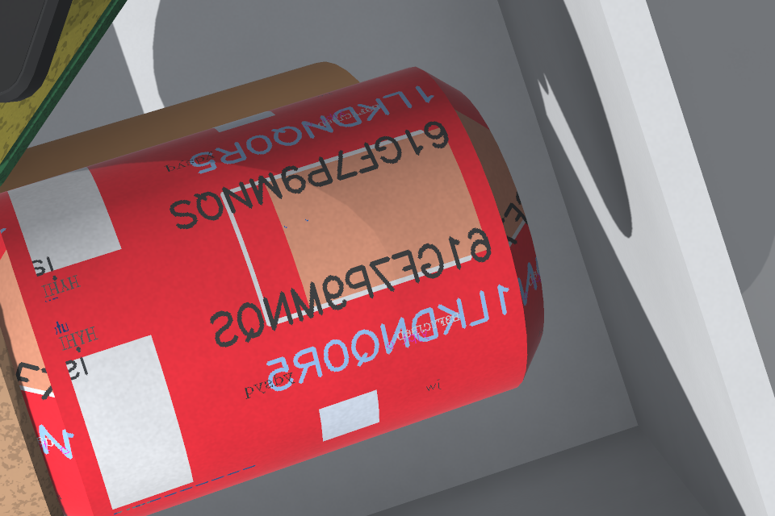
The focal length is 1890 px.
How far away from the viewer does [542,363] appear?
53.1 cm

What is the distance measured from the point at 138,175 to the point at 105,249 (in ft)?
0.06

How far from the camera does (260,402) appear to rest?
326 mm

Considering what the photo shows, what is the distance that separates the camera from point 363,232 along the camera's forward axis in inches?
12.84

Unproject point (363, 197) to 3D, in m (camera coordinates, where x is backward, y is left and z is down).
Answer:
(-0.328, 0.004, -0.011)

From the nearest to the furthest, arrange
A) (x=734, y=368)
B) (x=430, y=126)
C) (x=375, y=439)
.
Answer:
(x=734, y=368), (x=430, y=126), (x=375, y=439)

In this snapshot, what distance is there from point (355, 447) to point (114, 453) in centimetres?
21.5

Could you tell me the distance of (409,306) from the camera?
328mm

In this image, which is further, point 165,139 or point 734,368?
point 165,139

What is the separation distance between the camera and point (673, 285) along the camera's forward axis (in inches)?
13.27

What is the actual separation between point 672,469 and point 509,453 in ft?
0.24

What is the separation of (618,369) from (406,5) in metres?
0.12

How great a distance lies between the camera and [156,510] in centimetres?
34.3

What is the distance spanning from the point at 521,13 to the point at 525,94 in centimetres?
6.5

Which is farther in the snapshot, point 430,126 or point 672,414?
point 672,414

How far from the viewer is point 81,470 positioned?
32.1cm

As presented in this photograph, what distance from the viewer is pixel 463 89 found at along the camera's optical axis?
0.53 meters

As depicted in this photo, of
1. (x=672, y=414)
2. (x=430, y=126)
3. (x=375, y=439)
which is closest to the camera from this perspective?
(x=430, y=126)

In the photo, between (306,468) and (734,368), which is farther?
(306,468)

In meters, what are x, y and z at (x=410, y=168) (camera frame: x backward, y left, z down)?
(-0.331, -0.004, -0.016)

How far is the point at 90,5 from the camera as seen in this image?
40.3 centimetres

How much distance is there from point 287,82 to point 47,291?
14.2cm

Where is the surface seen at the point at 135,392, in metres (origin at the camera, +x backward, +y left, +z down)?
(-0.319, 0.043, 0.023)
